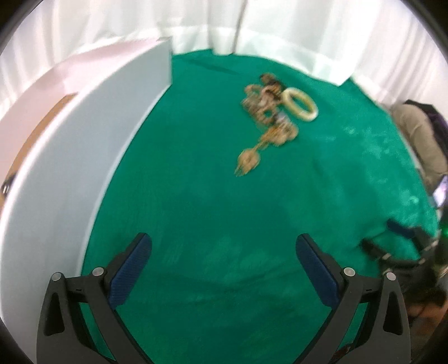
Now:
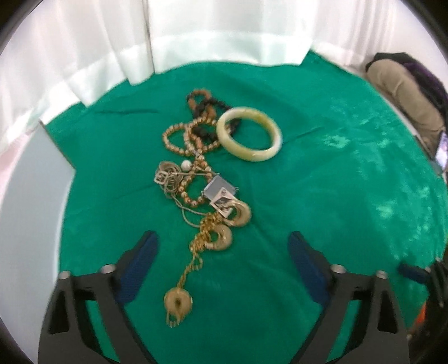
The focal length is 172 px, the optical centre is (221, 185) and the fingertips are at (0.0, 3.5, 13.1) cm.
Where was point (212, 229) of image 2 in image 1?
[274, 133]
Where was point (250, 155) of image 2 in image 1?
[297, 114]
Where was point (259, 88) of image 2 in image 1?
[308, 87]
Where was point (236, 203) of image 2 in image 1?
[290, 126]
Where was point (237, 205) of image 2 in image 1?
[290, 127]
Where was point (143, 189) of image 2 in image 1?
[229, 109]
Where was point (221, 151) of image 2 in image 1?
[281, 107]
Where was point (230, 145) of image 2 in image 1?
[288, 104]
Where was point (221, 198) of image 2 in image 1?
[282, 121]
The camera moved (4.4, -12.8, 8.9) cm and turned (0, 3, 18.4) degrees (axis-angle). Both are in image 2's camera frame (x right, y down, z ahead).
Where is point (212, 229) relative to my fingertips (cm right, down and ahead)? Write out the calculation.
Same point in image 1: (274, 133)
Lens distortion: small
Corrected for the turn = (274, 133) rotated by (0, -3, -18.4) degrees = (246, 121)
Shift in y = 121 - 229 = -108 px
Pixels from centre = 121 - 185 = -64 px
Depth = (focal length * move down - pixels from centre * move ahead) / shift = (172 * (-12.8) - (-64) * 8.9) / (-108) = (-2201.6 - (-569.6)) / (-108) = -1632 / (-108) = 15.1 cm
Right of the camera ≈ -0.9 cm
Down from the camera ≈ 4.0 cm
Offset = (right, down, depth) - fingertips = (-0.9, 4.0, 15.1) - (0.0, 3.5, 13.1) = (-0.9, 0.5, 2.0) cm
Between the fingers? no
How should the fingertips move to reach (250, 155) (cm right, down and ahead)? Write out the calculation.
Same point in image 1: (297, 114)
Lens distortion: too large to triangulate
Depth by eye ≈ 17.5 cm
Right of the camera = (x - centre x) * depth / focal length = (250 - 221) * 17.5 / 172 = 3.0 cm
Down from the camera = (y - centre y) * depth / focal length = (155 - 185) * 17.5 / 172 = -3.1 cm
Offset = (right, down, depth) - fingertips = (3.0, -3.1, 17.5) - (0.0, 3.5, 13.1) = (3.0, -6.6, 4.4) cm
Between the fingers? no
